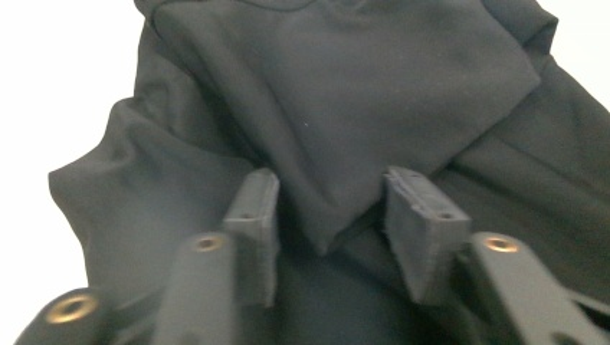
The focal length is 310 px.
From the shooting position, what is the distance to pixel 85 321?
5.2cm

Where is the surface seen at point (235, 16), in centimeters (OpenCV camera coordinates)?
(-3.3, -7.4, 14.8)

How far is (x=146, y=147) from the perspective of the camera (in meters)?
0.099

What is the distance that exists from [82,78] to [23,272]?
9.8 centimetres

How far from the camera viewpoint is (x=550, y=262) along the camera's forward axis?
0.089 m

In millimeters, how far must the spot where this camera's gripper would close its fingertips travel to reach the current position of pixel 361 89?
41

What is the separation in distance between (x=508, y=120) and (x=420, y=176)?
0.170 ft

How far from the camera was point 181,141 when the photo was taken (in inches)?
4.01

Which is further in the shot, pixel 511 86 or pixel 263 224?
pixel 511 86

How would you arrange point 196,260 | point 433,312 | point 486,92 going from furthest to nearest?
point 486,92 > point 433,312 > point 196,260

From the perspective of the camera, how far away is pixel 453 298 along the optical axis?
0.234ft

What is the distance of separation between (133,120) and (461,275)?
0.338 feet

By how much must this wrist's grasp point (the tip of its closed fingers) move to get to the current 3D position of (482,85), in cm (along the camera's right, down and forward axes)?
(5.7, -3.8, 0.2)

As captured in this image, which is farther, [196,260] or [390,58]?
[390,58]

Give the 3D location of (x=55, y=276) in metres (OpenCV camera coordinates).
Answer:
(-0.087, 0.037, 0.109)

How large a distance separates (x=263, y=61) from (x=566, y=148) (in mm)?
114

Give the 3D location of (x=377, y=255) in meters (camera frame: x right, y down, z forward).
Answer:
(0.021, 0.024, 0.089)

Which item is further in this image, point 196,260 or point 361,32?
point 361,32

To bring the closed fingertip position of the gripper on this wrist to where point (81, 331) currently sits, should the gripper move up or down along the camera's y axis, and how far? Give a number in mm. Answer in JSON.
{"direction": "down", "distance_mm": 19}

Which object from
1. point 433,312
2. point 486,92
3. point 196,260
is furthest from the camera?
point 486,92

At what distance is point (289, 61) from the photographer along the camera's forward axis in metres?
0.129

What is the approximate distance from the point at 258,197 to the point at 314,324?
38mm

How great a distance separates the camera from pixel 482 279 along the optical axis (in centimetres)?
5.9

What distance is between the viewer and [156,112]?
0.380 ft

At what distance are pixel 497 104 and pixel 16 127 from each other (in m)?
0.204

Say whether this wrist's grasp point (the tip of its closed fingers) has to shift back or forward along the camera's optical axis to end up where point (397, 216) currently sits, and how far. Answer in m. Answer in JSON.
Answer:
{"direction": "back", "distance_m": 0.030}

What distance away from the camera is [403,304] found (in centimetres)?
8.4
